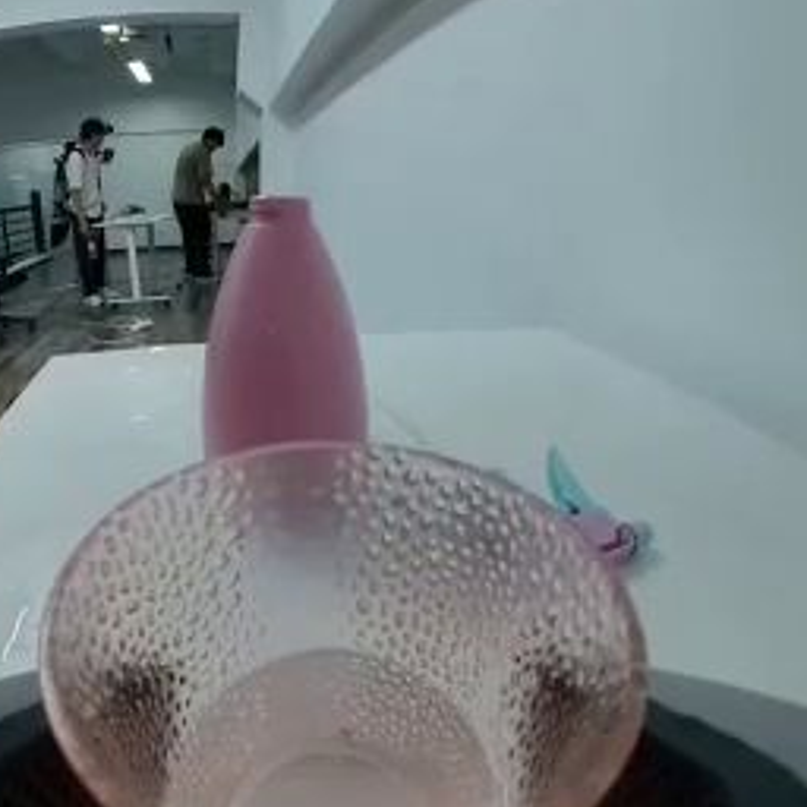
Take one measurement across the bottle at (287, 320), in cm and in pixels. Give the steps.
Real span: about 6.1 cm
Edge pixels: (211, 329), (349, 314)
Span in pixels = sqrt((349 - 211)^2 + (329 - 314)^2) = 139 px
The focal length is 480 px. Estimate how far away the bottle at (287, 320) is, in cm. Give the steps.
Depth = focal length * real span / span in pixels = 480 * 6.1 / 139 = 21.1 cm
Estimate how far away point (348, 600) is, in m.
0.095
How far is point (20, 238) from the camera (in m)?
4.274
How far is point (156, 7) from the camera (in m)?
2.262
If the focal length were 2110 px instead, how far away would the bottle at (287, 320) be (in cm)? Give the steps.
Depth = focal length * real span / span in pixels = 2110 * 6.1 / 139 = 92.6 cm
